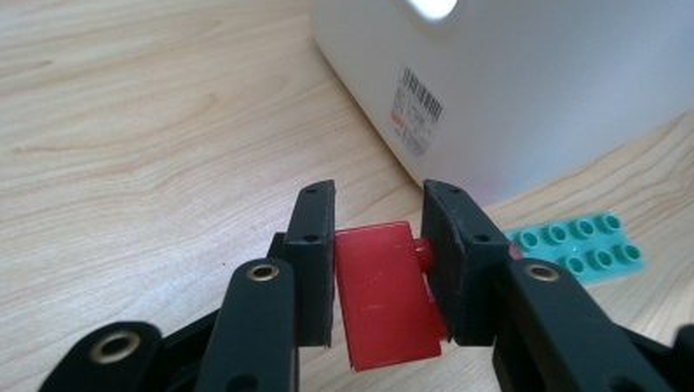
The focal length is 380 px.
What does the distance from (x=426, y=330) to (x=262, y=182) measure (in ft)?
0.409

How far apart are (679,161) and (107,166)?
0.326 metres

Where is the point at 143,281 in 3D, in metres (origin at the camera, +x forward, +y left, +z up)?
(0.158, 0.085, -0.036)

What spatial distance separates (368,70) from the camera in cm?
17.9

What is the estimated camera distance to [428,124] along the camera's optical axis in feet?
0.502

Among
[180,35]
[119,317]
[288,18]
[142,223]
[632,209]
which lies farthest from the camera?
[288,18]

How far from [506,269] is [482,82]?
7.1 cm

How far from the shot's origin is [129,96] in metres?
0.203

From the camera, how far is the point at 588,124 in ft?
0.456

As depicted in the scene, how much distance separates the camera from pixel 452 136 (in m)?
0.146

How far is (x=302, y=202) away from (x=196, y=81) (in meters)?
0.158

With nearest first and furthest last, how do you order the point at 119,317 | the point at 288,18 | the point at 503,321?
1. the point at 503,321
2. the point at 119,317
3. the point at 288,18

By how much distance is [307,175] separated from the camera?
194 millimetres

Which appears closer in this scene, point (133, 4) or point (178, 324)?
point (178, 324)

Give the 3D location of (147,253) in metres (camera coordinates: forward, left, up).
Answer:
(0.163, 0.087, -0.025)

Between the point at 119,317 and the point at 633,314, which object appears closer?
the point at 119,317

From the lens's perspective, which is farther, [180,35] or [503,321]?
[180,35]

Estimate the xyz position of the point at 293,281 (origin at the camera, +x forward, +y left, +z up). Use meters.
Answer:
(0.069, 0.010, -0.016)

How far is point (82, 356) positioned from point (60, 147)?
6.74 inches

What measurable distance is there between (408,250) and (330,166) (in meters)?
0.110

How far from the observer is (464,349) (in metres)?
0.161

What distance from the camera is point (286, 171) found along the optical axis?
0.193 meters

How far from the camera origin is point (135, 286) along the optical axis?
15.6 cm
